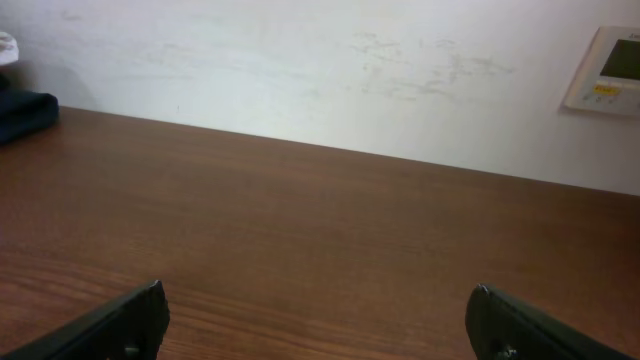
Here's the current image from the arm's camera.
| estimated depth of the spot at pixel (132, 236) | 13.9 inches. |
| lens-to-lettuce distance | Not in the image. |
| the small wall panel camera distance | 20.1 inches. |
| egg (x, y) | No egg in view. |
